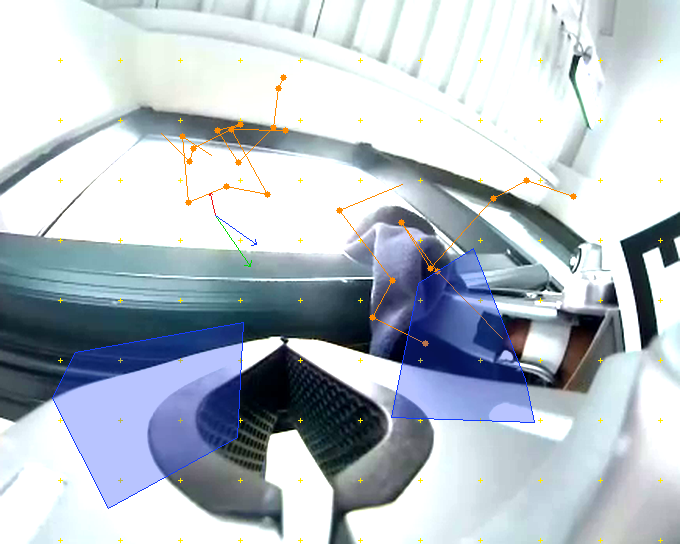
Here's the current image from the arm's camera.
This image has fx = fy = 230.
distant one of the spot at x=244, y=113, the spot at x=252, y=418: The spot at x=244, y=113
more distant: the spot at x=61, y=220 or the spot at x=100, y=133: The spot at x=100, y=133
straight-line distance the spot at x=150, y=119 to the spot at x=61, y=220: 24 inches
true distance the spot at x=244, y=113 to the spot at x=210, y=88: 6 inches
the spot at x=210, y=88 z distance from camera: 23 inches
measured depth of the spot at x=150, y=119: 21 inches
